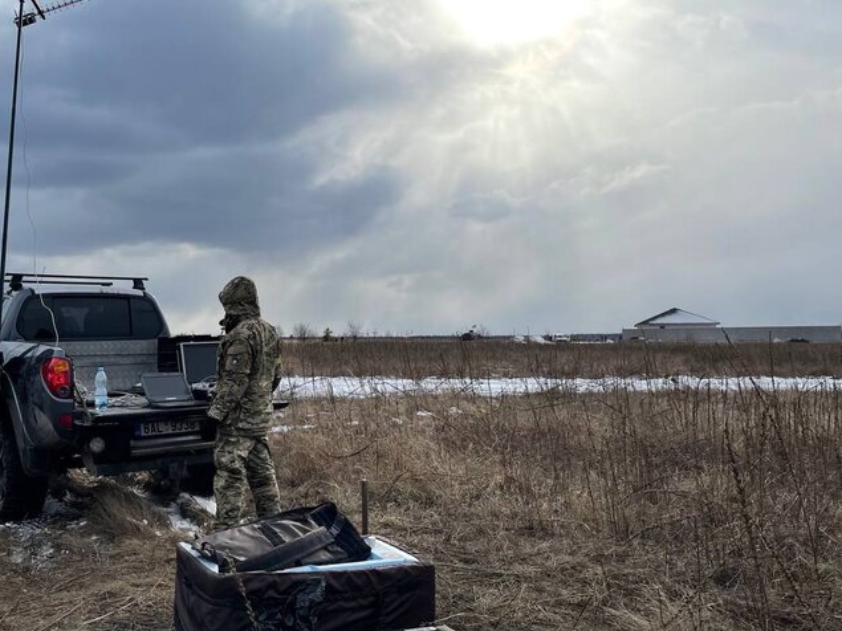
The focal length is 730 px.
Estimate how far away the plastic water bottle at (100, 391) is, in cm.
575.4
